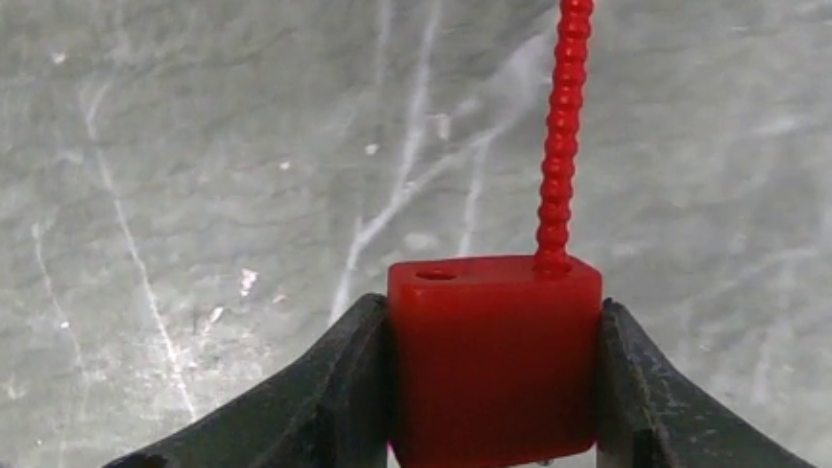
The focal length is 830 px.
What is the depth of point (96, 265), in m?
0.217
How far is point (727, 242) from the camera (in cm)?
25.2
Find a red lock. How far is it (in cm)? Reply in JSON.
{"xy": [495, 323], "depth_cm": 12.4}
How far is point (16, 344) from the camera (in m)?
0.218
